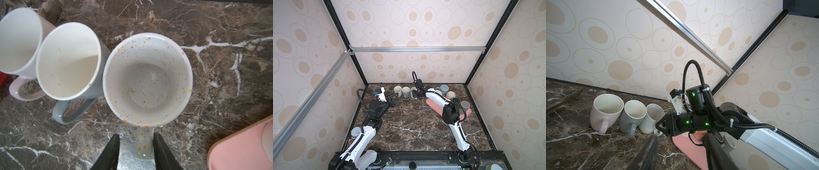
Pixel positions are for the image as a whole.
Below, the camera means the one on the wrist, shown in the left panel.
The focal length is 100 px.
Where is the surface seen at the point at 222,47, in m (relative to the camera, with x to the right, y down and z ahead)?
(0.156, -0.062, 0.173)

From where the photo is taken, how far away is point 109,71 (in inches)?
4.12

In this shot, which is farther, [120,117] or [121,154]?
[121,154]

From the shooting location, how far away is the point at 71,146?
20.1 centimetres

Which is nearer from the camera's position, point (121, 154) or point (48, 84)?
point (48, 84)

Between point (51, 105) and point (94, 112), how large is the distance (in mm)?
109

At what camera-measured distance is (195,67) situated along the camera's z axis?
0.18m

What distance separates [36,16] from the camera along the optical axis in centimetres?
11.6

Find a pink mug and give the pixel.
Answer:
[19,39]

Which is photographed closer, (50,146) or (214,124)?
(214,124)

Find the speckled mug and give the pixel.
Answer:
(147, 79)

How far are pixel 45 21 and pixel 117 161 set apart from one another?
17.7 cm

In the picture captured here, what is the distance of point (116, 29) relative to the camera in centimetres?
21.3

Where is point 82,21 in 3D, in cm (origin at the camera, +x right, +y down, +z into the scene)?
(-12.9, -14.3, 23.1)

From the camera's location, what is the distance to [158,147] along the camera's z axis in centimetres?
7.5

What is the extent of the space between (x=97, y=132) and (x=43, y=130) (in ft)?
0.44

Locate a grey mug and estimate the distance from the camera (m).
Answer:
(68, 62), 0.135 m

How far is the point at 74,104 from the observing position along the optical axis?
21.0 centimetres

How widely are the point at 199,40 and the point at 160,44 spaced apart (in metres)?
0.13

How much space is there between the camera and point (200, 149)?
161 mm
